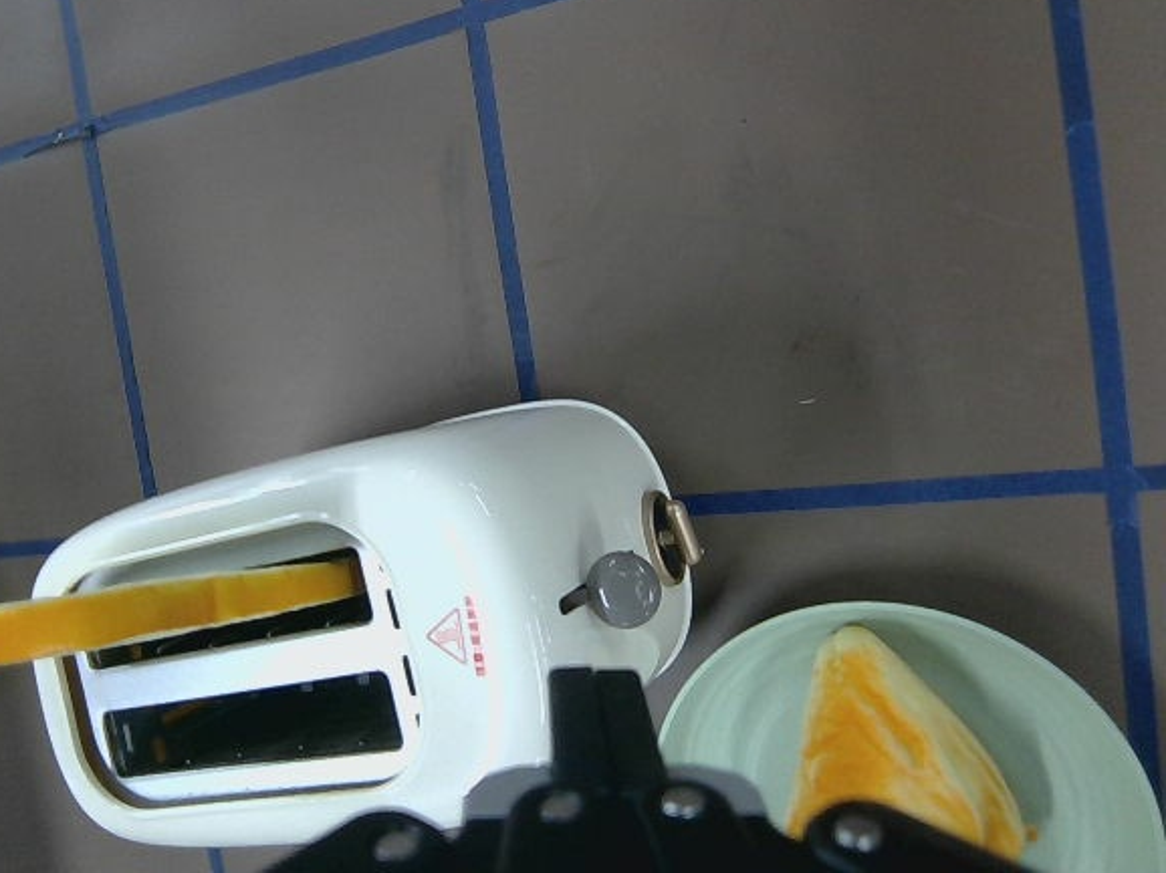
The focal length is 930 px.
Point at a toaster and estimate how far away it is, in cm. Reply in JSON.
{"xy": [523, 545], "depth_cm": 28.6}
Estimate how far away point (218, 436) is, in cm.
51.7
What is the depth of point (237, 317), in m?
0.503
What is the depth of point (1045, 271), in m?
0.361
